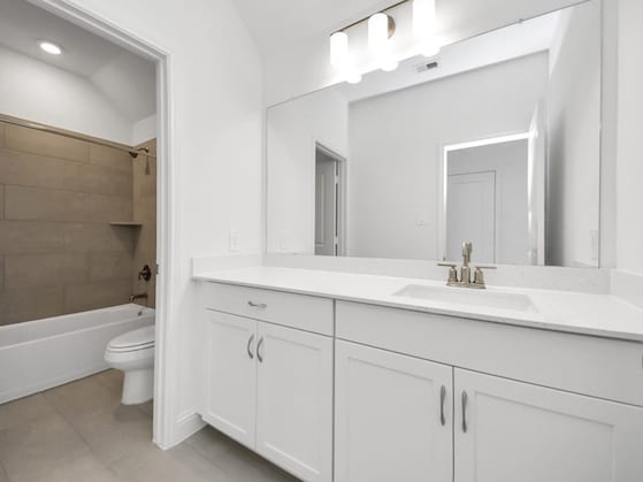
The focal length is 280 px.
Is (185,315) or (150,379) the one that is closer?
(185,315)

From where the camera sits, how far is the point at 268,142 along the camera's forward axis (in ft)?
6.63

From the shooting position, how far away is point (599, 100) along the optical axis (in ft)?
3.58

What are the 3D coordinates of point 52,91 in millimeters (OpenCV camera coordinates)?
(-2248, -1248, 2380)

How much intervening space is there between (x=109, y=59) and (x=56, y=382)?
99.0 inches

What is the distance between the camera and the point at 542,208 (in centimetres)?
126

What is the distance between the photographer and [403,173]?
1590mm

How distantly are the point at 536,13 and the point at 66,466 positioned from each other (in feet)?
9.54

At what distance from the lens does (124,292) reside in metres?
2.89

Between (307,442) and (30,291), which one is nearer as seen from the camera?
(307,442)

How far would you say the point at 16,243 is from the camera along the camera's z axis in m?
2.23

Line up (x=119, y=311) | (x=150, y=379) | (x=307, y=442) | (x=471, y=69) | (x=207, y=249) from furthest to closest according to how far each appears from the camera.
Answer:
(x=119, y=311)
(x=150, y=379)
(x=207, y=249)
(x=471, y=69)
(x=307, y=442)

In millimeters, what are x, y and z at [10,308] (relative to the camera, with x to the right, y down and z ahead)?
(-2379, 521, 2182)

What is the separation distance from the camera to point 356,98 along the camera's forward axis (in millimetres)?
1708

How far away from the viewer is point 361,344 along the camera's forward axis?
1.02 meters

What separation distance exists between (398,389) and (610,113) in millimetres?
1276

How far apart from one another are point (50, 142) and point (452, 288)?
3248 mm

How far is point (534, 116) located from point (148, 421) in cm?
258

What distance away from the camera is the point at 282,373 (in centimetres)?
121

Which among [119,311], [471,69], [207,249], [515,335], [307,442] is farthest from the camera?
[119,311]

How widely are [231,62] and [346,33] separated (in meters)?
0.73

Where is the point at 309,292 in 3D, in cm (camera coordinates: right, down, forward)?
(-5, 21, 113)

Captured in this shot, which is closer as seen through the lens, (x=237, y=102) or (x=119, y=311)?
(x=237, y=102)
